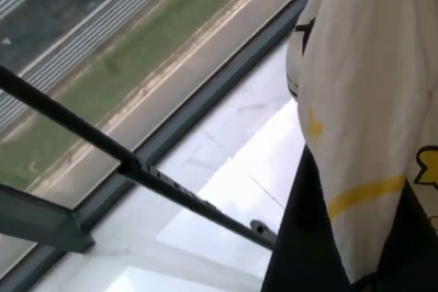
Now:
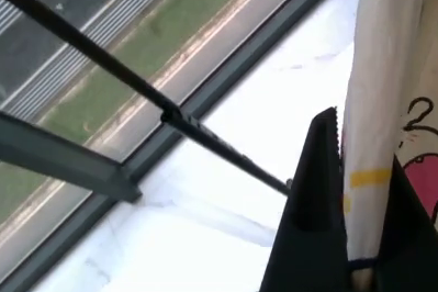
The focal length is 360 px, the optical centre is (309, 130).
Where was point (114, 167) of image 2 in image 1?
[64, 214]
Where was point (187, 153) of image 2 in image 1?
[144, 193]
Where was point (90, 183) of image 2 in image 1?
[34, 234]
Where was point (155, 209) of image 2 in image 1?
[110, 258]
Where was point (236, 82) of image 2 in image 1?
[197, 119]
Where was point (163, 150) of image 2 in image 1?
[117, 191]
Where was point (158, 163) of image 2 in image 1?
[112, 204]
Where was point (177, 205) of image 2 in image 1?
[135, 254]
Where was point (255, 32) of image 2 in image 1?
[216, 68]
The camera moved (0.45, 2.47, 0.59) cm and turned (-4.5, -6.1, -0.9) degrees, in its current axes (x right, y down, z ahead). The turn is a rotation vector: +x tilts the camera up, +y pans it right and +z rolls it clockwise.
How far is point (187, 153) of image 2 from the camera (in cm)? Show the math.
Match in image 1: (144, 193)
Lens distortion: small
Corrected for the turn = (144, 193) rotated by (4.5, 6.1, 0.9) degrees = (189, 160)
Parallax in y = 160 - 153 = 7 px, too small to triangulate
Depth by eye ≈ 118.3 cm
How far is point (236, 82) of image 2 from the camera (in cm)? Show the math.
Match in image 1: (197, 119)
Lens distortion: small
Corrected for the turn = (197, 119) rotated by (4.5, 6.1, 0.9) degrees = (238, 90)
Parallax in y = 90 - 82 = 8 px, too small to triangulate
Depth by eye ≈ 122.5 cm
